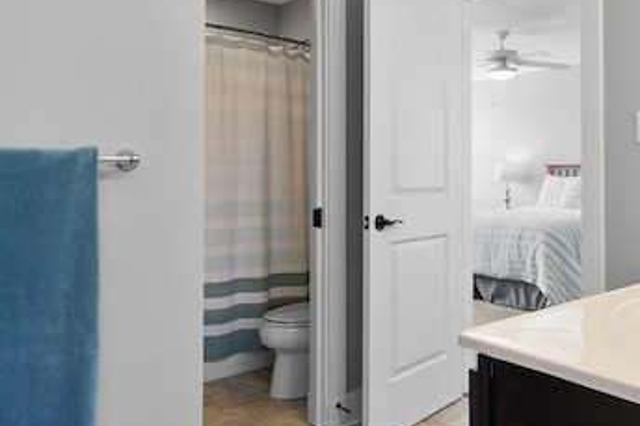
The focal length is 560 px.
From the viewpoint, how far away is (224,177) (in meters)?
3.20

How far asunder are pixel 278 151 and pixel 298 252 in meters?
0.61

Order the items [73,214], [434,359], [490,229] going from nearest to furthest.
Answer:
[73,214]
[434,359]
[490,229]

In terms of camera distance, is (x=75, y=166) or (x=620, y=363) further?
(x=75, y=166)

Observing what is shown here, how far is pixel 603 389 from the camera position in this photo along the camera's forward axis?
22.7 inches

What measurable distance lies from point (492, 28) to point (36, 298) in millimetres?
4442

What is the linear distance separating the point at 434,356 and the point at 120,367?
1.55m

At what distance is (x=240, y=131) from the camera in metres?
3.24

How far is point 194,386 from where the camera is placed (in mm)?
1536

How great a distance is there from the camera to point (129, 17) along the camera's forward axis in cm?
142

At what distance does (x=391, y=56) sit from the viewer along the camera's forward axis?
2.29 meters

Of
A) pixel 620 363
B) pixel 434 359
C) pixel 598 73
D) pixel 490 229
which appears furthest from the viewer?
pixel 490 229

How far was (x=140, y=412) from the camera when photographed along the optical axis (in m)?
1.45

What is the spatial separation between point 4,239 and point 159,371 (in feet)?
1.59

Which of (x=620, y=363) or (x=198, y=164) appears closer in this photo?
(x=620, y=363)

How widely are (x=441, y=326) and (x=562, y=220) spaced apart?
7.53 feet

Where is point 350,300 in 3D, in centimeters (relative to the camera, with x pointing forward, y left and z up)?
(254, -15, -39)

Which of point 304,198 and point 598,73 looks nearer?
point 598,73

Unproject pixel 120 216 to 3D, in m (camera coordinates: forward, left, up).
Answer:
(1.41, 0.47, -0.01)

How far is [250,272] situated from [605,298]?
8.33 ft

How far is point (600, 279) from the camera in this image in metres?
2.10

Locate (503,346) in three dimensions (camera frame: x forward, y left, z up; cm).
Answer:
(69, -23, -17)

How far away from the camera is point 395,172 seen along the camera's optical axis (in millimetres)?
2334
